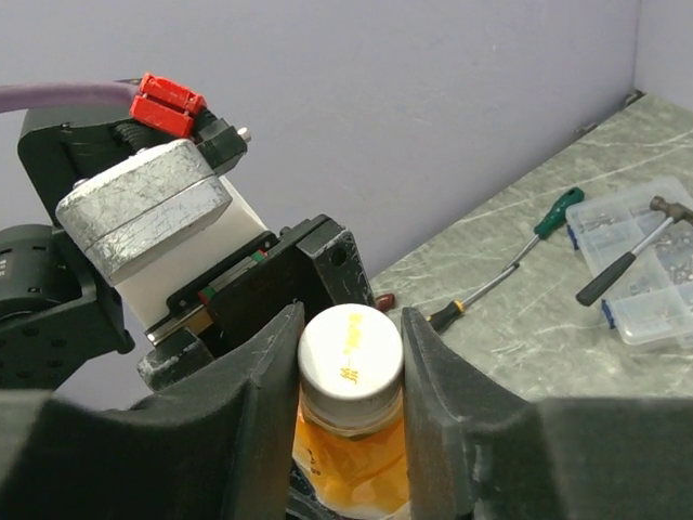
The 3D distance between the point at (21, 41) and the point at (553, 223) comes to 62.1 cm.
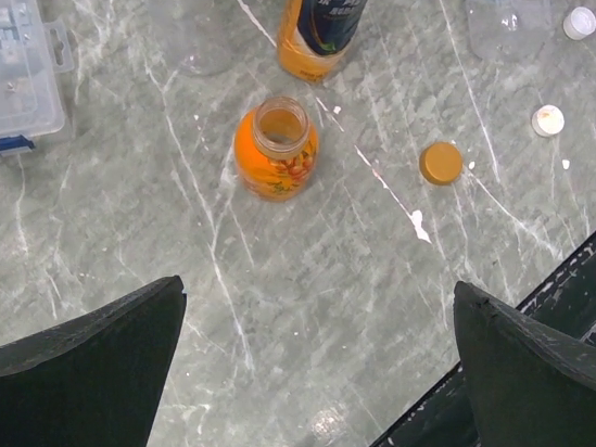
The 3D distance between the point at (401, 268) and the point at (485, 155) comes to 14.5 cm.
